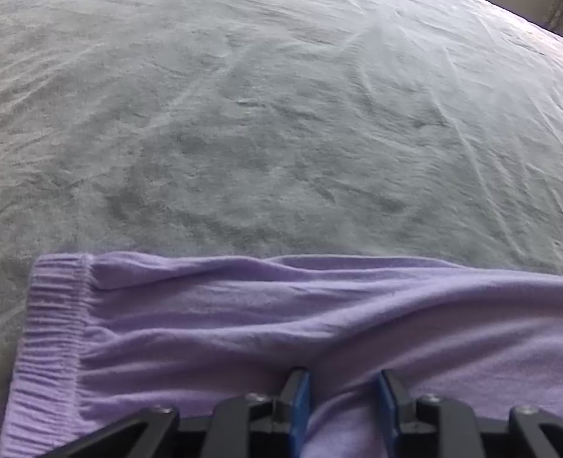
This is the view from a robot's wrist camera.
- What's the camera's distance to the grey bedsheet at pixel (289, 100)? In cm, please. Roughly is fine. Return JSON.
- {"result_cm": 32}
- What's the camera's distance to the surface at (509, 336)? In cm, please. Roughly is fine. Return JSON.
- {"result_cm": 18}
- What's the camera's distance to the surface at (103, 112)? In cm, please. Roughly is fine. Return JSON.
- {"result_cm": 27}
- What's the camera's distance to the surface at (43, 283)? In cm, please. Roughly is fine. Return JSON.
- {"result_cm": 14}
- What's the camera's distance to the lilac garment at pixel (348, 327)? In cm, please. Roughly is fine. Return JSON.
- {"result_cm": 16}
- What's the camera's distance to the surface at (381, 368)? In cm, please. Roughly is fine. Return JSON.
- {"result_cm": 15}
